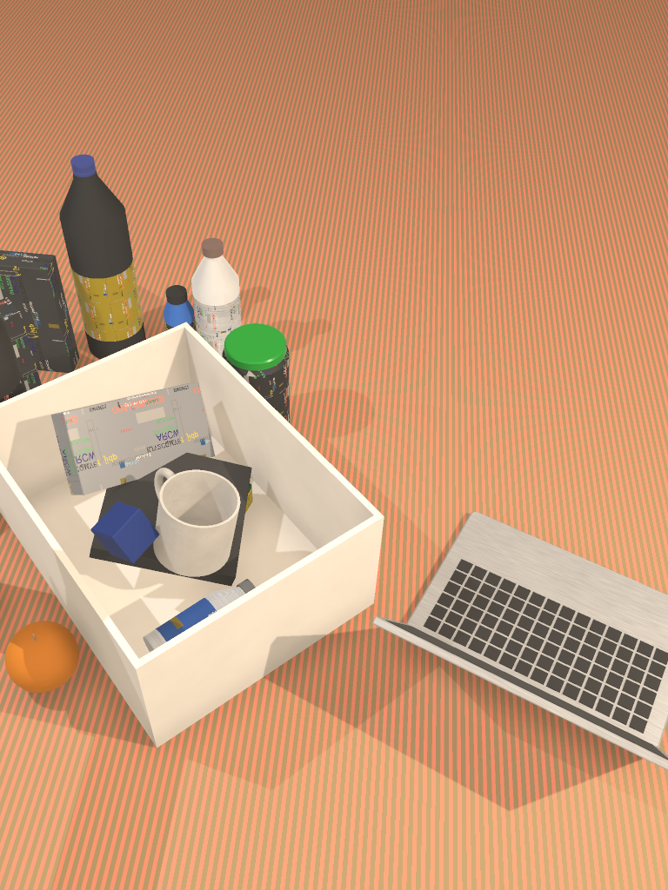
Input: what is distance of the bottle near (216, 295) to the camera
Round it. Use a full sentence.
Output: Seen from the camera, the bottle near (216, 295) lies at a depth of 125 cm.
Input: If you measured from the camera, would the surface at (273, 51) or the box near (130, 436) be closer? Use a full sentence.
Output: Looking at the surface at (273, 51) and the box near (130, 436), the camera sits closer to the box near (130, 436).
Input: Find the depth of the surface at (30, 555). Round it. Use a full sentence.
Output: The depth at the surface at (30, 555) is 110 cm.
